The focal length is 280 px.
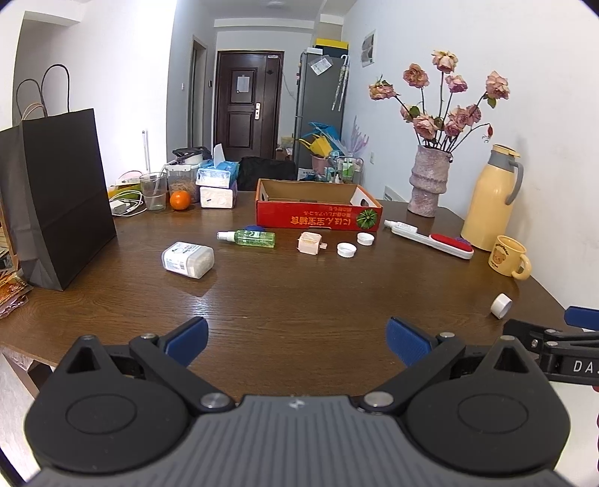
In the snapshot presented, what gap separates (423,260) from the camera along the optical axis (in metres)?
0.622

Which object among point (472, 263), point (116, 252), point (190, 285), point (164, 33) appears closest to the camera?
point (190, 285)

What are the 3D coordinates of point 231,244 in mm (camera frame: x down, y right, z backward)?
(-11, -149, -615)

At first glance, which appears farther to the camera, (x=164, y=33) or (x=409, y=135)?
(x=164, y=33)

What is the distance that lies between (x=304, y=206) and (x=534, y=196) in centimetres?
72.9

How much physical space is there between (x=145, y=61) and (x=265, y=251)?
2.960 m

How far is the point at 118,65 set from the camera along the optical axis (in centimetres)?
208.7

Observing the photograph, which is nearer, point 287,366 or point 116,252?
point 287,366

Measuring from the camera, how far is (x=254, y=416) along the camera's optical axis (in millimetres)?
53

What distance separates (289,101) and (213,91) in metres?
1.377

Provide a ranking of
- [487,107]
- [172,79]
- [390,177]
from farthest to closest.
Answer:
1. [172,79]
2. [390,177]
3. [487,107]

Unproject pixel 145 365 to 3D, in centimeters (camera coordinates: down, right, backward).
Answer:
(3.6, -4.7, -7.2)

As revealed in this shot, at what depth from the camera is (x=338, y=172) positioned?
2366 mm

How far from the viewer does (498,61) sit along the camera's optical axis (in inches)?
26.44

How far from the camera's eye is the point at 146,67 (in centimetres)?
218.2

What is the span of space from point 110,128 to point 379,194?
2.917 meters

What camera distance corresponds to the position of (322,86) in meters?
2.916

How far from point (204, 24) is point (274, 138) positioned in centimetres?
242.8

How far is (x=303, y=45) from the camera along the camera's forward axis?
392.6 cm

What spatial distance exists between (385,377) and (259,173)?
6.399 feet

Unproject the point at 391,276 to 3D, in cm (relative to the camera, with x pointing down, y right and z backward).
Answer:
(5.5, 19.1, -55.0)

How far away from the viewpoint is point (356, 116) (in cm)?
258.4

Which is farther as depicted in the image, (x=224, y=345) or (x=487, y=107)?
(x=487, y=107)
